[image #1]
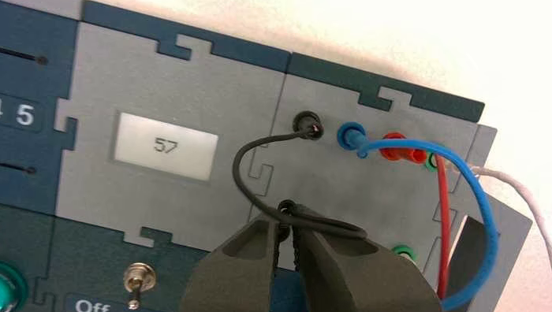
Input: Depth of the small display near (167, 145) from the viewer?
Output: 167 mm
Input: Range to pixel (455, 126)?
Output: 168 mm
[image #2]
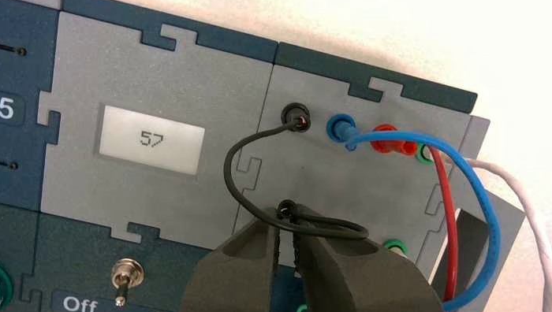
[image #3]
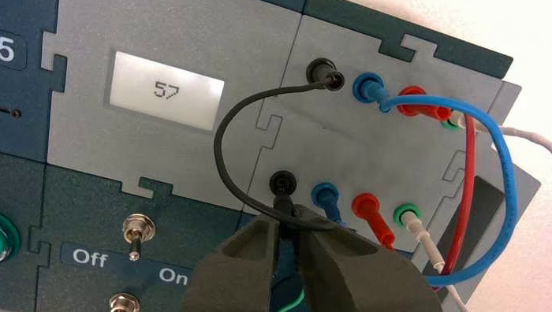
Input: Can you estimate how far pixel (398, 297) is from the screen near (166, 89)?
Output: 126 mm
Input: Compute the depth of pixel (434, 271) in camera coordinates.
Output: 202 mm
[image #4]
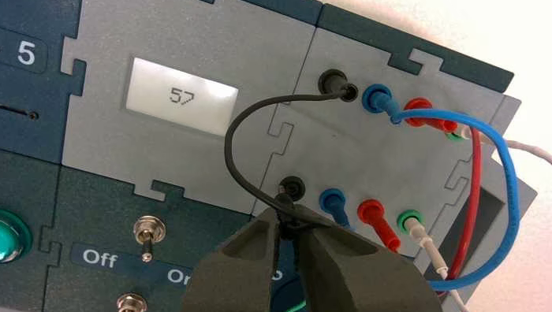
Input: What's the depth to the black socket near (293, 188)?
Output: 173 mm
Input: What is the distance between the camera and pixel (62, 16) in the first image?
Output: 152 mm
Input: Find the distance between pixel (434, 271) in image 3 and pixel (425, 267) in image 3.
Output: 9 mm
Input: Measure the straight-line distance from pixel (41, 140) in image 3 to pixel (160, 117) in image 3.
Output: 59 mm
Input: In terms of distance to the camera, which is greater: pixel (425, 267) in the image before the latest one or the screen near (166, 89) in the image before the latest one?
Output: pixel (425, 267) in the image before the latest one
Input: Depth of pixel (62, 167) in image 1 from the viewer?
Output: 167 mm
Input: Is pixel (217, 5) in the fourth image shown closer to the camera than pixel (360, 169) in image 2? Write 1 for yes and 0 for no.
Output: 1
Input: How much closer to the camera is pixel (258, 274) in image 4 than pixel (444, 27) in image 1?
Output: 88 mm
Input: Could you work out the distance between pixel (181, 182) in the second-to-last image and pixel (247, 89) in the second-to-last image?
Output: 57 mm
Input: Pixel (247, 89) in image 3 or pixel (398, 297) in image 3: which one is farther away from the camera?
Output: pixel (247, 89) in image 3
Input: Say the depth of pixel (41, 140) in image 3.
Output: 156 mm
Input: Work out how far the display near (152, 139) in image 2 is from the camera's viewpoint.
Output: 162 mm
